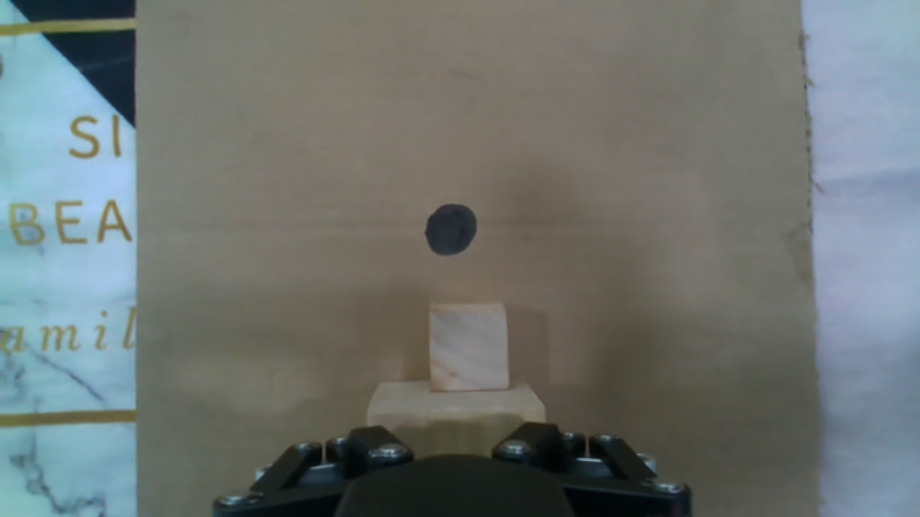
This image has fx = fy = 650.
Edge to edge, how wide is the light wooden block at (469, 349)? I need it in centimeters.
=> Approximately 2.4 cm.
